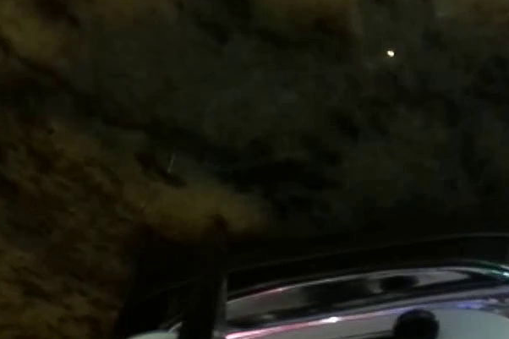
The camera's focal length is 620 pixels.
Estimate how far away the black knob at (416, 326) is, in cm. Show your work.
Actual span ≈ 1.3 cm
Edge pixels: (393, 326), (438, 326)
Span in the image = 438 - 393 = 45 px
Distance = focal length × actual span / span in the image = 620 × 1.3 / 45 = 17.9 cm
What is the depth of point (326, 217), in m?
0.23
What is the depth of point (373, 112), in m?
0.20
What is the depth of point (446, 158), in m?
0.22
